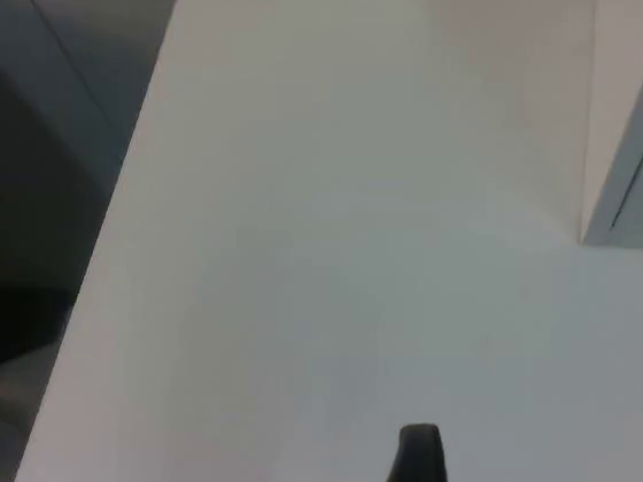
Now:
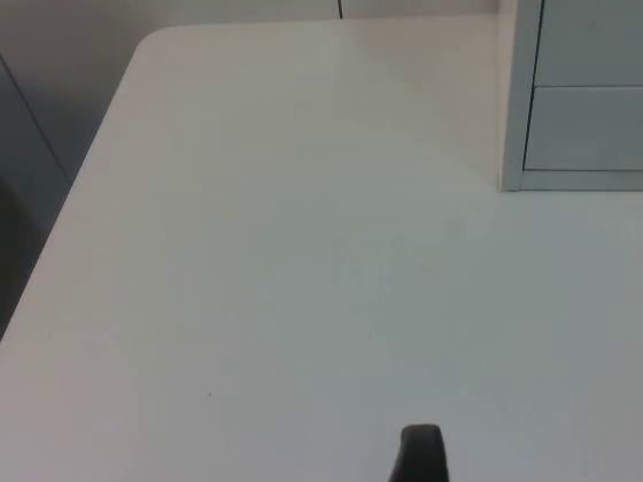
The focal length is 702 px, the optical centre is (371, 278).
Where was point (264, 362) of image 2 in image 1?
[311, 453]
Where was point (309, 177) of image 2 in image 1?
[365, 220]
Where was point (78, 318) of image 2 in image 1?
[123, 379]
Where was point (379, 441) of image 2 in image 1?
out of view
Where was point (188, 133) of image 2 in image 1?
[237, 149]
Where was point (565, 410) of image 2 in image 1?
out of view
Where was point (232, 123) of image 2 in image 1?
[284, 139]
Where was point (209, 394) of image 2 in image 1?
out of view
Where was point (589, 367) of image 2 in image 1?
out of view
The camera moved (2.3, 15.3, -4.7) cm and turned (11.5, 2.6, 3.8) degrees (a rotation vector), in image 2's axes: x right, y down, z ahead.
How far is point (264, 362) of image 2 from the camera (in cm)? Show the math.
In image 1: (311, 453)
Lens distortion: small
Corrected for the turn = (311, 453) rotated by (-11.5, -2.6, -3.8) degrees = (291, 619)
Parallax in y = 619 - 362 = 257 px
Pixels from centre = 619 - 278 = 341 px
Depth = (focal length * move down - pixels from centre * move ahead) / parallax = (702 * 15.3 - 341 * (-4.7)) / 257 = (10740.6 - (-1602.7)) / 257 = 12343.3 / 257 = 48.0 cm
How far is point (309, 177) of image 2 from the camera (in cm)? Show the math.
In image 1: (365, 220)
Lens distortion: small
Corrected for the turn = (365, 220) rotated by (-11.5, -2.6, -3.8) degrees = (334, 363)
Parallax in y = 363 - 177 = 186 px
Pixels from centre = 363 - 278 = 85 px
Depth = (focal length * move down - pixels from centre * move ahead) / parallax = (702 * 15.3 - 85 * (-4.7)) / 186 = (10740.6 - (-399.5)) / 186 = 11140.1 / 186 = 59.9 cm
